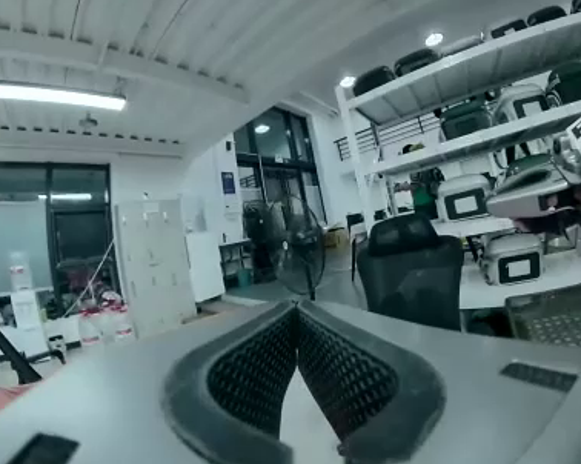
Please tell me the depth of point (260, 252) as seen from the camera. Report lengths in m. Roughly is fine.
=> about 4.6 m
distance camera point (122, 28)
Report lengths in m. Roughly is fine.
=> about 1.1 m
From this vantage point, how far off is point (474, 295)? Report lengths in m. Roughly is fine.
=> about 1.0 m
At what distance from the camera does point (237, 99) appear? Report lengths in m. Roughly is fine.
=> about 2.3 m
